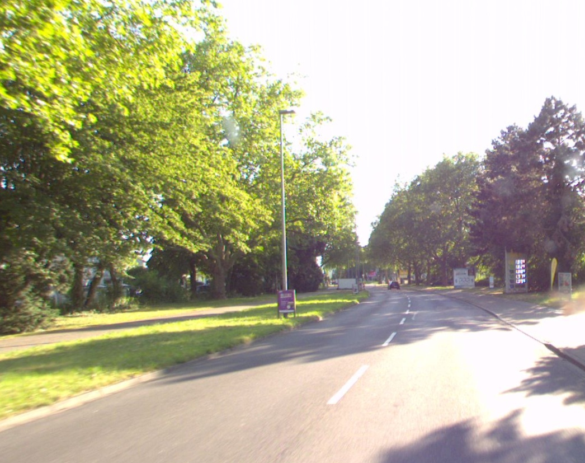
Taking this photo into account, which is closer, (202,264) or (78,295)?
(78,295)

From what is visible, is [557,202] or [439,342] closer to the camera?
[439,342]

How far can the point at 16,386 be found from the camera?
886cm

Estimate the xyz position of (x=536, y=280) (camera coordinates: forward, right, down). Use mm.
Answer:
(40379, 19577, 3731)

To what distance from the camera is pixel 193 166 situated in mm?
28524

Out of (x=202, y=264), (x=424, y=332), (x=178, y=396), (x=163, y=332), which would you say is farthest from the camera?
(x=202, y=264)

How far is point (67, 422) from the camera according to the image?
7.14 m

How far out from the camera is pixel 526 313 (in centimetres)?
2067

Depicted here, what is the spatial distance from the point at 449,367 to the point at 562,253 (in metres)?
29.7

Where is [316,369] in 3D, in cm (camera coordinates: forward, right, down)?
(972, 48, 241)

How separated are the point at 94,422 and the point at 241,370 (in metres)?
3.38

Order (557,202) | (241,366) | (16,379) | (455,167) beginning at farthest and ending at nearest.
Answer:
(455,167), (557,202), (241,366), (16,379)

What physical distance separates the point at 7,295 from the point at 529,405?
70.1 ft

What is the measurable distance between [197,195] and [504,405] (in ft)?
82.9

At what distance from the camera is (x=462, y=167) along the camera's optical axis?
71072mm

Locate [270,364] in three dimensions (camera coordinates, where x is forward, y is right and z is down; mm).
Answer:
(10767, -322, 2512)

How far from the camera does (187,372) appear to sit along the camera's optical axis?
35.2ft

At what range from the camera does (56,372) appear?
9.87 m

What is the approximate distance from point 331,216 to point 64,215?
27.6m

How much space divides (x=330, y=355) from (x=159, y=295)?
32.3 meters

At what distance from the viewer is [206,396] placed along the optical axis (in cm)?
802

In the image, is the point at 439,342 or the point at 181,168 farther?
the point at 181,168

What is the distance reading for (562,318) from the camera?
56.9ft
